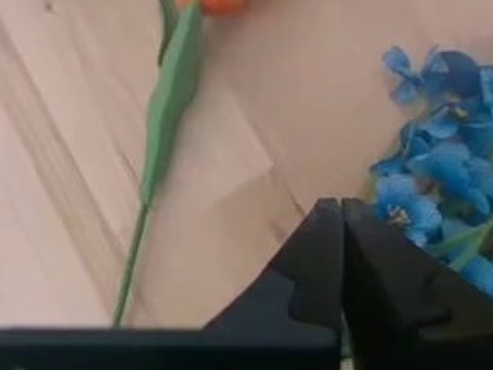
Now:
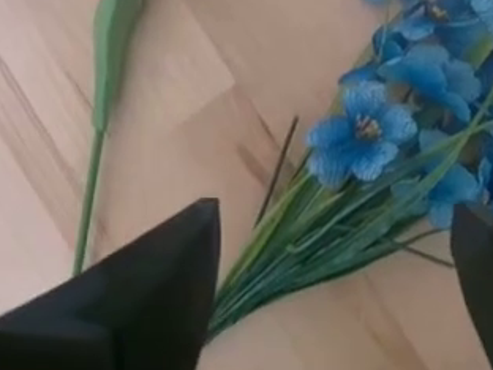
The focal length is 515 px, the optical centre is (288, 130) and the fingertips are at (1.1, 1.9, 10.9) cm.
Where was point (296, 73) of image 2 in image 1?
[328, 158]
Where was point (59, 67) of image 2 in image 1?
[112, 143]
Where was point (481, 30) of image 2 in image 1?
out of view
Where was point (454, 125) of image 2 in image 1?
[474, 216]
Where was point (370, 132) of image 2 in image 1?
[400, 221]
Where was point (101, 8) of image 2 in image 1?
[156, 96]
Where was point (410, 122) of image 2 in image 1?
[435, 213]
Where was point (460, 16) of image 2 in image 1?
[479, 117]
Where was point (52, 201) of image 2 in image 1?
[94, 266]
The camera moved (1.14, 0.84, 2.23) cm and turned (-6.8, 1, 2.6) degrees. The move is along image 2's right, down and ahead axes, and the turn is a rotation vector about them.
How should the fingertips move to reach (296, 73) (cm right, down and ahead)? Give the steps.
Same point in image 1: (328, 158)
Lens distortion: small
Corrected for the turn = (328, 158) rotated by (6.8, -1, -2.6) degrees = (319, 95)
Shift in x = 319 - 296 = 23 px
Pixels from centre = 319 - 288 = 31 px
Depth = (focal length * move right - pixels from centre * move ahead) / shift = (515 * 1.14 - 31 * 2.23) / 23 = (587.1 - 69.13) / 23 = 517.97 / 23 = 22.5 cm
Right of the camera = (x - centre x) * depth / focal length = (296 - 288) * 22.5 / 515 = 0.3 cm
Down from the camera = (y - centre y) * depth / focal length = (73 - 130) * 22.5 / 515 = -2.5 cm
From the fingertips = (right, down, depth) - fingertips = (0.3, -2.5, 22.5) - (1.1, 1.9, 10.9) = (-0.8, -4.4, 11.6) cm
Between the fingers? no
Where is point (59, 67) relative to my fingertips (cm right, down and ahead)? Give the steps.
Same point in image 1: (112, 143)
Lens distortion: small
Corrected for the turn = (112, 143) rotated by (6.8, -1, -2.6) degrees = (101, 90)
Shift in x = 101 - 59 = 42 px
Pixels from centre = 101 - 288 = -187 px
Depth = (focal length * move right - pixels from centre * move ahead) / shift = (515 * 1.14 - (-187) * 2.23) / 42 = (587.1 - (-417.01)) / 42 = 1004.11 / 42 = 23.9 cm
Right of the camera = (x - centre x) * depth / focal length = (59 - 288) * 23.9 / 515 = -10.6 cm
Down from the camera = (y - centre y) * depth / focal length = (67 - 130) * 23.9 / 515 = -2.9 cm
From the fingertips = (right, down, depth) - fingertips = (-10.6, -2.9, 23.9) - (1.1, 1.9, 10.9) = (-11.7, -4.8, 13.0) cm
Between the fingers? no
